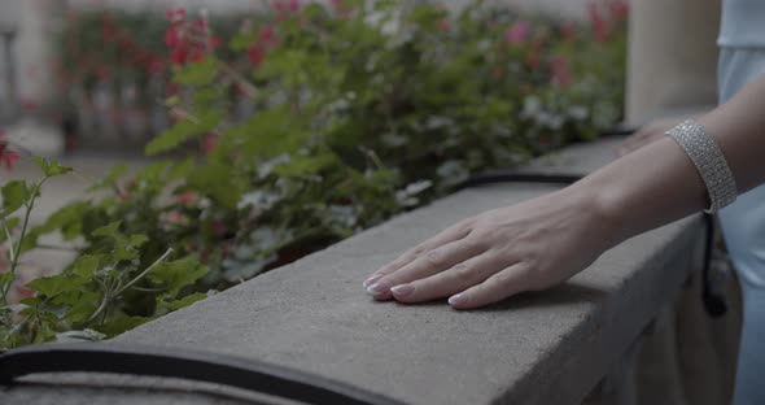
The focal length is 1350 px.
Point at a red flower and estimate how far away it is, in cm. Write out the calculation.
Position in the image: (188, 39)
Endpoints: (167, 12), (204, 57)
Apparent span = √((204 − 167)² + (57 − 12)²) = 58 px
Actual span ≈ 6.0 cm
Depth = focal length × actual span / apparent span = 1350 × 6.0 / 58 = 139.7 cm
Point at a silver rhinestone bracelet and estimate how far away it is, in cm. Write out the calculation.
Position in the image: (707, 162)
Endpoints: (683, 121), (729, 203)
Apparent span = √((729 − 683)² + (203 − 121)²) = 94 px
Actual span ≈ 6.2 cm
Depth = focal length × actual span / apparent span = 1350 × 6.2 / 94 = 89.0 cm
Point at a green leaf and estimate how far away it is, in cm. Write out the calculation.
Position in the image: (56, 284)
Endpoints: (27, 286), (87, 281)
Apparent span = √((87 − 27)² + (286 − 281)²) = 60 px
Actual span ≈ 3.8 cm
Depth = focal length × actual span / apparent span = 1350 × 3.8 / 60 = 85.5 cm
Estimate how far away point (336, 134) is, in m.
1.393
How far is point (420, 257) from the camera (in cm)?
90.4
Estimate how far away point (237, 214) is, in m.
1.228
